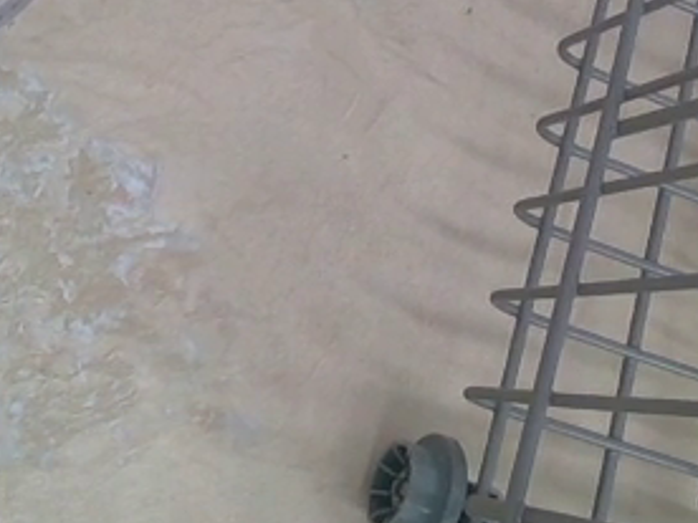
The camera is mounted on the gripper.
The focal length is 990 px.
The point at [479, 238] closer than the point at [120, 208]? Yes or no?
no
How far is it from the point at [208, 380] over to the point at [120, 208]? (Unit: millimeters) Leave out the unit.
55
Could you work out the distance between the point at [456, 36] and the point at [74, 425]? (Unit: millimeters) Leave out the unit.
177
